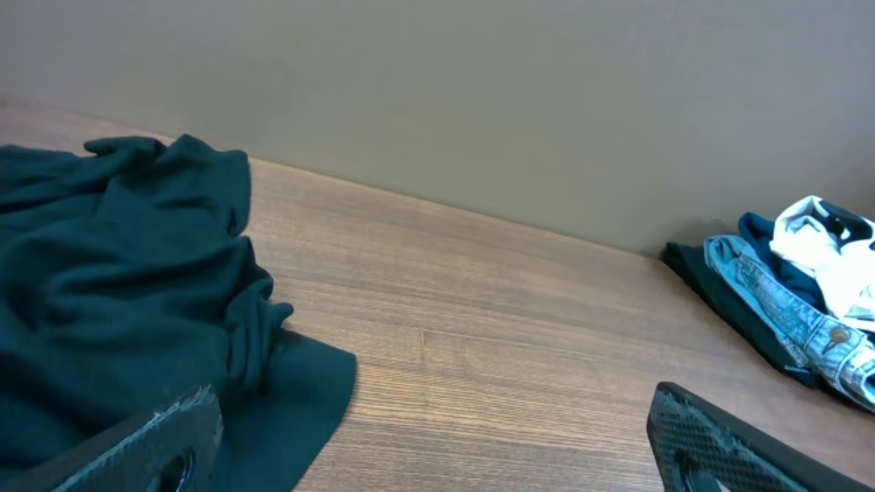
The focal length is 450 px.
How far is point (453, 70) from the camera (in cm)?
53.9
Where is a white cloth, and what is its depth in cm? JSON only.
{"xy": [834, 257], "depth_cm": 53.3}
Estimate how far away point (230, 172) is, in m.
0.505
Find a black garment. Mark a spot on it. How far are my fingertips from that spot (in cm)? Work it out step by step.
Where the fingertips would meet: pixel (433, 403), depth ≈ 9.5 cm
Black garment: pixel (755, 226), depth ≈ 64.0 cm
Ahead = object depth − fingertip depth = 64.0 − 9.5 = 54.5 cm
Right of the fingertips ≈ 46.3 cm
Down from the fingertips ≈ -6.4 cm
Distance = √(ahead² + right² + down²) = √(54.5² + 46.3² + (-6.4)²) = 71.8 cm
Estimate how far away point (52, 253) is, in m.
0.248
